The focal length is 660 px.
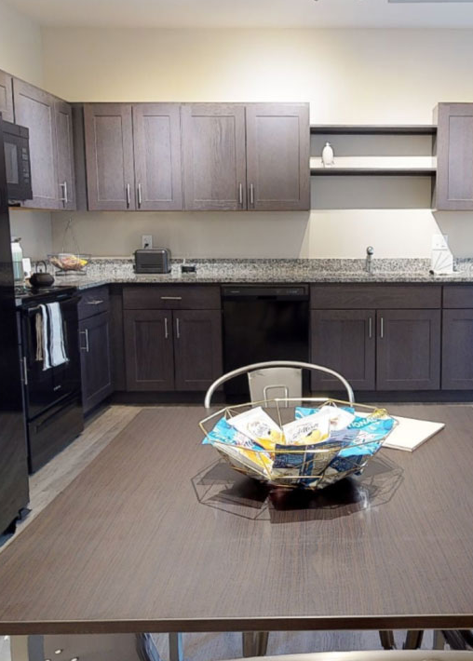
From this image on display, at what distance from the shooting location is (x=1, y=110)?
3855 millimetres

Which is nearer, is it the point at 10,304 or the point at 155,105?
the point at 10,304

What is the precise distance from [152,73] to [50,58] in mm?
827

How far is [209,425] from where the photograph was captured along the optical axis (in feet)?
5.89

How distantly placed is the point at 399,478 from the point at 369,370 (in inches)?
140

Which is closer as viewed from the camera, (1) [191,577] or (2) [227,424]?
(1) [191,577]

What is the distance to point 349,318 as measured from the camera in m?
4.87

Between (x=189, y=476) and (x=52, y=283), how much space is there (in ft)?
8.92

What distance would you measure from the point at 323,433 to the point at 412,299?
3620 mm

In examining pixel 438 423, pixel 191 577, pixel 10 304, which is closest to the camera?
pixel 191 577

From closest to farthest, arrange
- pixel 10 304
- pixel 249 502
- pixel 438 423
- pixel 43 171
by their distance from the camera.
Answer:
pixel 249 502
pixel 438 423
pixel 10 304
pixel 43 171

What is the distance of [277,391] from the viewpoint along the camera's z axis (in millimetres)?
2440

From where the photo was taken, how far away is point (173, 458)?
153 centimetres

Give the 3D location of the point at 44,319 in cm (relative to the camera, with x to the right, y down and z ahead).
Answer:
(-102, -6, 344)

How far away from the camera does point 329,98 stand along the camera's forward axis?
5.29 m

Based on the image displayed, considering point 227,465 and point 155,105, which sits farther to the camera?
point 155,105

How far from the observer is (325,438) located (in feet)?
4.47

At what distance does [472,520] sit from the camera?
119 cm

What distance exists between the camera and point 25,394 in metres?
3.33

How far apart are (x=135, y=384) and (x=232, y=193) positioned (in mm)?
1639

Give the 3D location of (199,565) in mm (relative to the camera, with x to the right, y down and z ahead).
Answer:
(-57, 362, 1018)

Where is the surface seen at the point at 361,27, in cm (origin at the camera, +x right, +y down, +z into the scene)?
(97, -236, 520)

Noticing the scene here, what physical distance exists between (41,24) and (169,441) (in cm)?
456
